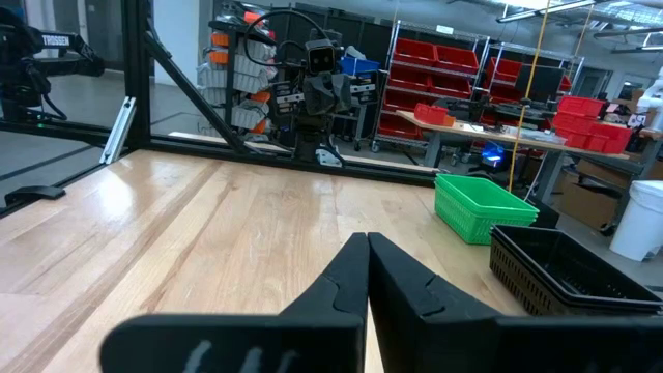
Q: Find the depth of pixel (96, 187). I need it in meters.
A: about 0.52m
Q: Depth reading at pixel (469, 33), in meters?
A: about 4.41m
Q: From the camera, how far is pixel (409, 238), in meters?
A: about 0.52m
